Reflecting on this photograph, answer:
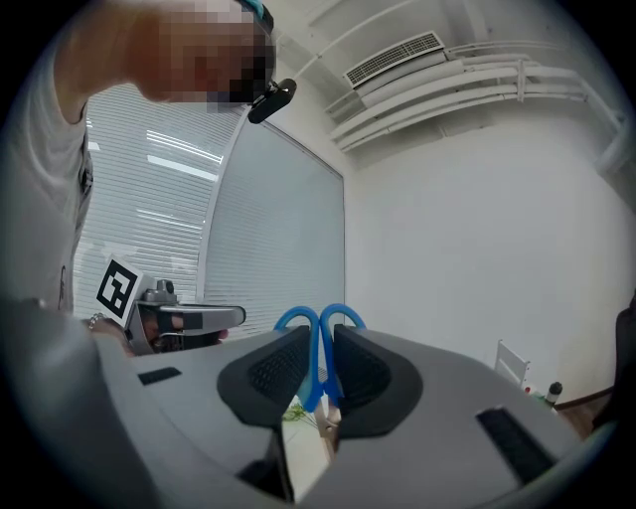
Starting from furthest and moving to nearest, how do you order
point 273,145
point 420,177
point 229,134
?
point 420,177, point 273,145, point 229,134

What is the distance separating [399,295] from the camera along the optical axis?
1136 mm

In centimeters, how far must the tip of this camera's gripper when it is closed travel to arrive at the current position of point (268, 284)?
75.1

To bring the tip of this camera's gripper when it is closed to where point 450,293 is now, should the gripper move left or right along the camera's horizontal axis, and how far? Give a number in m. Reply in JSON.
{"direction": "right", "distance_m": 0.962}

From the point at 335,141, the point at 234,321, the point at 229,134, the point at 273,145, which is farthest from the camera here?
the point at 335,141

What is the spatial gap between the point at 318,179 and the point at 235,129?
711mm

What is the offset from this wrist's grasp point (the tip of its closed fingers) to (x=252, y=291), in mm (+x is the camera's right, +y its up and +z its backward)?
(-335, -146, -616)

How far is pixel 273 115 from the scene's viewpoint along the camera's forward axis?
854 mm

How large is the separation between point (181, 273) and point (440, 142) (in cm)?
212.4

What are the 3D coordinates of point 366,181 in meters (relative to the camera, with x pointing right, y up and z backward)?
(0.518, 0.799, -1.545)

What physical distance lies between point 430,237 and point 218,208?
1432 mm

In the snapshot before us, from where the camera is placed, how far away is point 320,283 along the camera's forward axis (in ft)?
3.63

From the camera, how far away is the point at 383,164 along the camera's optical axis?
1419 millimetres

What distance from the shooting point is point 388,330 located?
3.733 feet

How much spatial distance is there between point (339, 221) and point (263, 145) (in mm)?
854

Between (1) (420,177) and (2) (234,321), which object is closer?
(2) (234,321)

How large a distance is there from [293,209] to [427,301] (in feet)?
3.94

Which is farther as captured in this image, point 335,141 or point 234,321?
point 335,141

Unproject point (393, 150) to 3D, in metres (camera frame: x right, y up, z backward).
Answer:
(0.793, 1.110, -1.349)

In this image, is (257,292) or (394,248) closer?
(257,292)

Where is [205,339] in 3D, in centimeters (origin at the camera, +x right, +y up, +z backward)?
(-15.1, -11.4, -15.4)

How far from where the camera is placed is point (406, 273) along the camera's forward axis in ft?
3.70

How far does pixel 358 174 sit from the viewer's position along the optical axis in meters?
1.63

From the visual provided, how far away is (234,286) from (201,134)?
810mm

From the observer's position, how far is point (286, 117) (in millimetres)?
936

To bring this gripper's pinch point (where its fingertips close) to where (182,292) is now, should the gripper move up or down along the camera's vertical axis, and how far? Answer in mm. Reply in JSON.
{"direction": "down", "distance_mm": 113}

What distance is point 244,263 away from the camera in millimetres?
704
